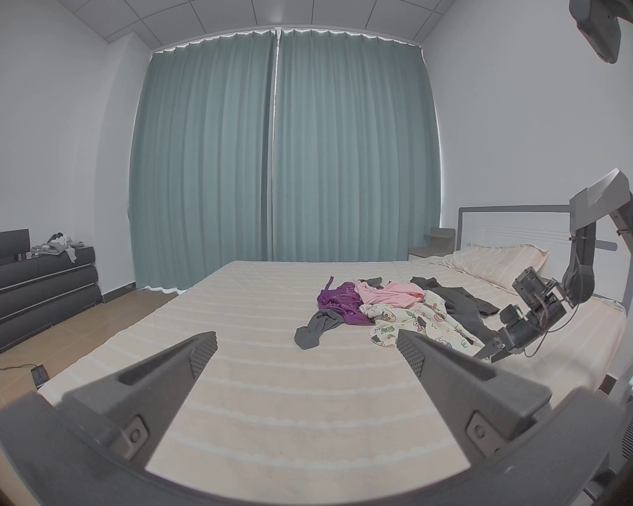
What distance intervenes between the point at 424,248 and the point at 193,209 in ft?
7.723

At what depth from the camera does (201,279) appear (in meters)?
1.810

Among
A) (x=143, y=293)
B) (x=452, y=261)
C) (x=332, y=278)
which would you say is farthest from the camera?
(x=143, y=293)

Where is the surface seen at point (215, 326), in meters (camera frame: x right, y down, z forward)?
(-0.318, 0.239, 0.568)

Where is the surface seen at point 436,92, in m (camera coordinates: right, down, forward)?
(1.322, -1.676, 1.518)

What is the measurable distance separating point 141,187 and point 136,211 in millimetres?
260

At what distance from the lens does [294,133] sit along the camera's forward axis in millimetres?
1596

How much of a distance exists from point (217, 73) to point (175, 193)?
1328 millimetres

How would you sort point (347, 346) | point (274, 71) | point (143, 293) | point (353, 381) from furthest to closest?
point (143, 293), point (274, 71), point (347, 346), point (353, 381)

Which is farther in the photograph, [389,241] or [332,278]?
[389,241]

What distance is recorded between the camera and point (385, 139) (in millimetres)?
1674

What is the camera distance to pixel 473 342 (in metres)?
0.407

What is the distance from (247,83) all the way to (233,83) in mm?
150

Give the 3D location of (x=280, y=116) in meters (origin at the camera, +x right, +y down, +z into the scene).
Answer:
(-0.325, -1.251, 1.550)

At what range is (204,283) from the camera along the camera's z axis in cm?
96.7

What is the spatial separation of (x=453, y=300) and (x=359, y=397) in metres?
0.460

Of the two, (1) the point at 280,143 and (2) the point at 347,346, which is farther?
(1) the point at 280,143

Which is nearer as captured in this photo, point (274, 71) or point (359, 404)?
point (359, 404)

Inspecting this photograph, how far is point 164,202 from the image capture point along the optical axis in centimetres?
161.0

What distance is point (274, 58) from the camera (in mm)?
1405

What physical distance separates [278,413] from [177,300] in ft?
2.214

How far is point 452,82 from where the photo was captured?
126.1 centimetres

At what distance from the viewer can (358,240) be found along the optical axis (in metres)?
1.830
